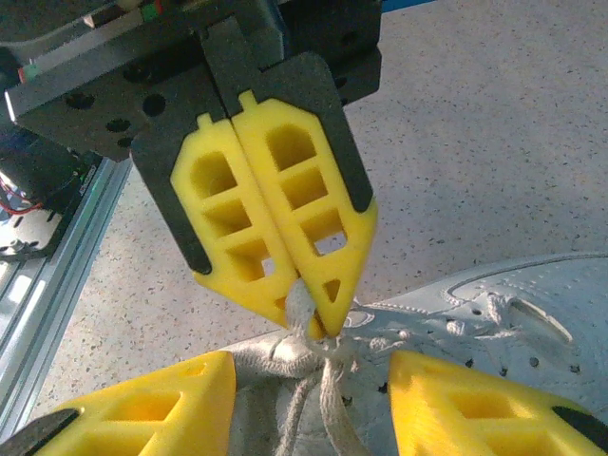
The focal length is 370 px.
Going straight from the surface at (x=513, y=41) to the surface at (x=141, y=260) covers 44.2 cm.
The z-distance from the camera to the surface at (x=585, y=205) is 25.8 cm.
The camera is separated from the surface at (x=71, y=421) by 6.1 cm.
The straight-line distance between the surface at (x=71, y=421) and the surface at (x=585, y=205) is 31.1 cm.
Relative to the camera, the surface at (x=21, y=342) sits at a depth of 29.8 cm.
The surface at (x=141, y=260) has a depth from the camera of 32.3 cm.
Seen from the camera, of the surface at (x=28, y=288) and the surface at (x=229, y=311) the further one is the surface at (x=28, y=288).
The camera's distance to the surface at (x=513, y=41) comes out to 39.8 cm.
